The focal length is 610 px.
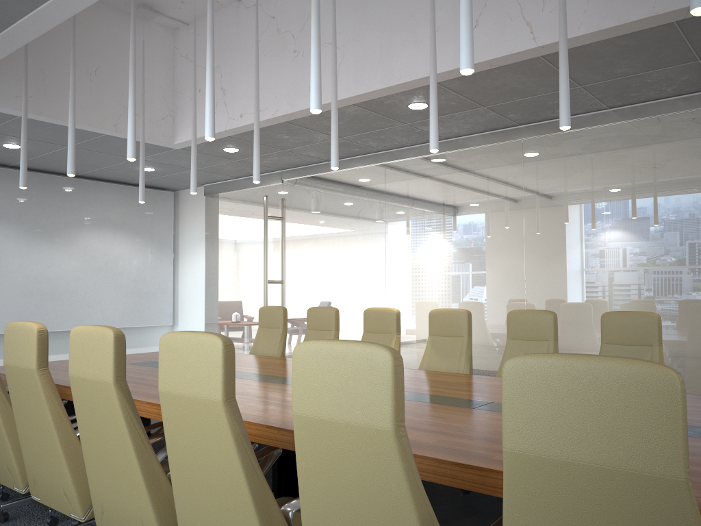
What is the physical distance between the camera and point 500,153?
7.32 metres

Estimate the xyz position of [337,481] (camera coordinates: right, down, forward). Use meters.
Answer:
(-0.04, 0.73, 2.03)

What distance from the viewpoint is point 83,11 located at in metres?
6.99

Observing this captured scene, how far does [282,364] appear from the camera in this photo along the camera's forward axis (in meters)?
5.68

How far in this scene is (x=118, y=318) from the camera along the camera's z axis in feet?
34.2

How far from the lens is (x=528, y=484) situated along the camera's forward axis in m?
1.58

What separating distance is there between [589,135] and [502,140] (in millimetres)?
1011

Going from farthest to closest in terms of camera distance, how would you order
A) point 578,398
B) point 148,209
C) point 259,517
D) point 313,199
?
point 148,209 → point 313,199 → point 259,517 → point 578,398

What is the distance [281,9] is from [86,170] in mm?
4635

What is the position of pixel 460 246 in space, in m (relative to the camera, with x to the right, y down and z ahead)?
(1.38, -0.20, 7.62)

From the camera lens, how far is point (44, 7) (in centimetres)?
409

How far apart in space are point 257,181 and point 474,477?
13.5ft

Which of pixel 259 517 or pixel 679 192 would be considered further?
pixel 679 192

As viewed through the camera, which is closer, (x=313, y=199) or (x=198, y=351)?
(x=198, y=351)

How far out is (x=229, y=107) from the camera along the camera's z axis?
23.6 feet

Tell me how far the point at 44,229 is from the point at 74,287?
1.02 metres

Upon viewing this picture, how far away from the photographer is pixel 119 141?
7.76 metres

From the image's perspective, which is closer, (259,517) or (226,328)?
(259,517)

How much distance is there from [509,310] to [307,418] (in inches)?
217

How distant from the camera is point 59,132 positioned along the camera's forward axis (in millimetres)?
7313

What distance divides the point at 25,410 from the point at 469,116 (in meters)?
5.15

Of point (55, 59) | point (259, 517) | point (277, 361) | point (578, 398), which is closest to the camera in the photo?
point (578, 398)

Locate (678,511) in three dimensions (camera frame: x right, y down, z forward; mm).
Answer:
(734, 557, 1358)
